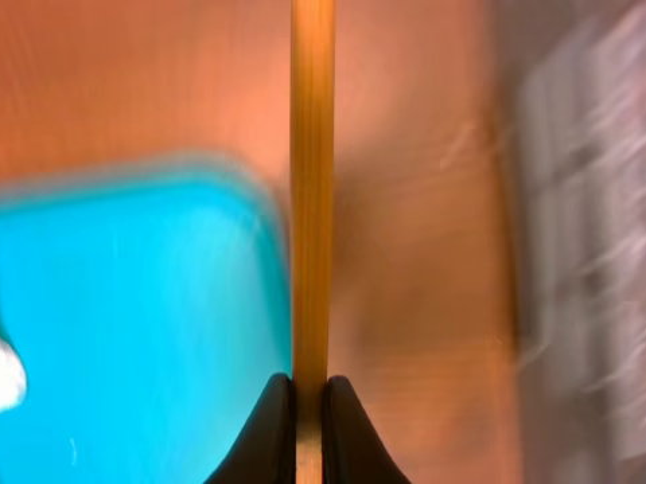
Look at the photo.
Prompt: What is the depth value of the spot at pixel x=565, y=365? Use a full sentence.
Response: From the viewpoint of this photo, the spot at pixel x=565, y=365 is 27.1 centimeters away.

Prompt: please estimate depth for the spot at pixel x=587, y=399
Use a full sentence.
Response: The distance from the camera to the spot at pixel x=587, y=399 is 27.4 centimeters.

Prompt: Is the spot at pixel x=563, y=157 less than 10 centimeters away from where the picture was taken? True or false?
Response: False

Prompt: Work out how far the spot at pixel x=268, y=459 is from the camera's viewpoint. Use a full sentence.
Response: In camera coordinates, the spot at pixel x=268, y=459 has a depth of 6.1 centimeters.

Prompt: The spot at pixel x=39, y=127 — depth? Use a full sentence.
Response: The depth at the spot at pixel x=39, y=127 is 25.0 centimeters.

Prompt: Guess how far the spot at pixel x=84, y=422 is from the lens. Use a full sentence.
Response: Looking through the camera, the spot at pixel x=84, y=422 is about 27.8 centimeters away.

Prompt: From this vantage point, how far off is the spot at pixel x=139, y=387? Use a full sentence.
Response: The z-distance from the camera to the spot at pixel x=139, y=387 is 27.4 centimeters.

